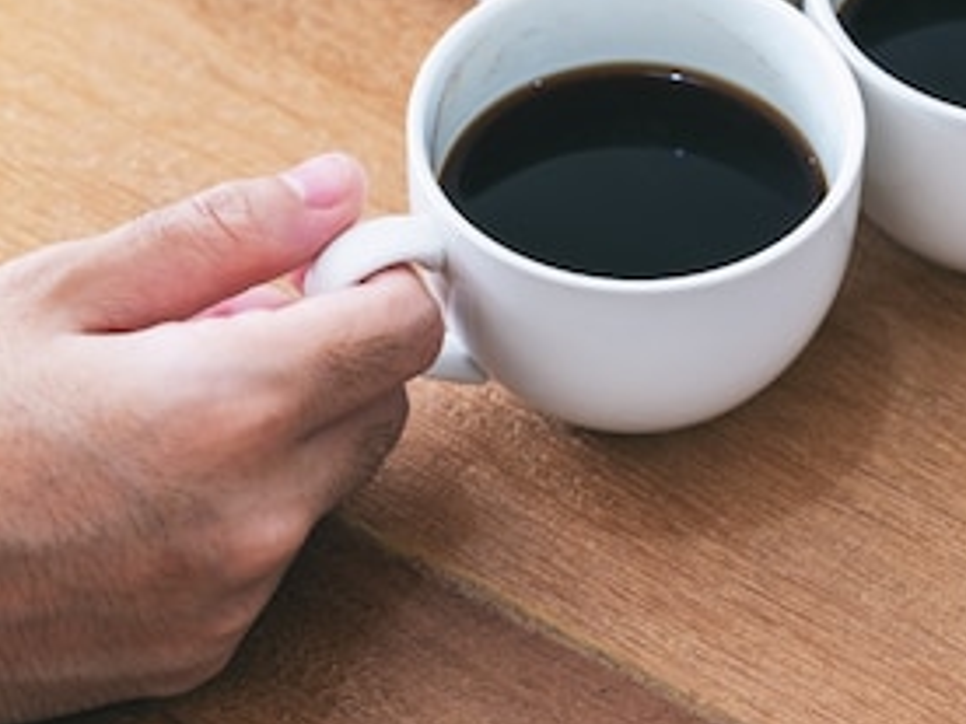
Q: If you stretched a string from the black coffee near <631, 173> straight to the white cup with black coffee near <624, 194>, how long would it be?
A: 6mm
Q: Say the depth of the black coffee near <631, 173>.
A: 714mm
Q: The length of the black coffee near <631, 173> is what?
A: 75mm
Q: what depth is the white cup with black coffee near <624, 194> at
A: 709mm
